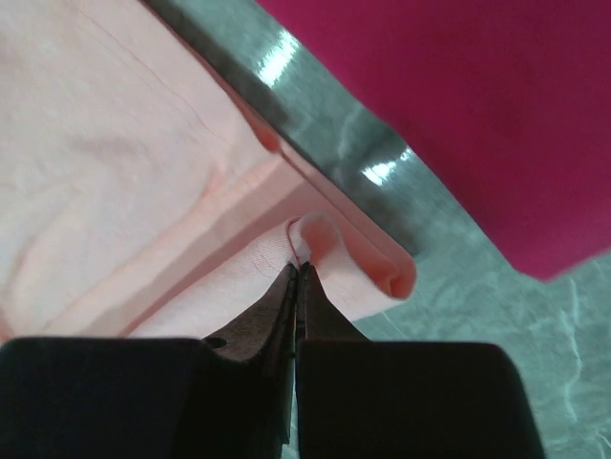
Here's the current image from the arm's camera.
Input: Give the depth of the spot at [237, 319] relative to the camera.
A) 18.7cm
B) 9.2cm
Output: B) 9.2cm
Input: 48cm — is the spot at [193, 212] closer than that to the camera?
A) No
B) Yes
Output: B) Yes
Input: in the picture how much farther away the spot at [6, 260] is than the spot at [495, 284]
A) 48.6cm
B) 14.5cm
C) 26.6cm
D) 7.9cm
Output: D) 7.9cm
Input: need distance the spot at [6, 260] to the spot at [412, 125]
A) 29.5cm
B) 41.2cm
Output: A) 29.5cm
